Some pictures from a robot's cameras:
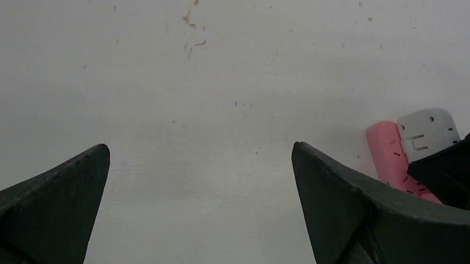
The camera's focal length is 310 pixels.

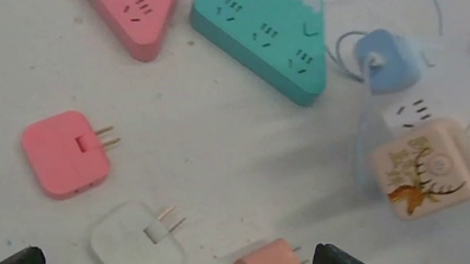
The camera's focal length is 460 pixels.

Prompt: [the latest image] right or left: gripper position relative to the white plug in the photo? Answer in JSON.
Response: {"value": "right"}

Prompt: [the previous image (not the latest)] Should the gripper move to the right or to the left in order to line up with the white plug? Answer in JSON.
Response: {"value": "right"}

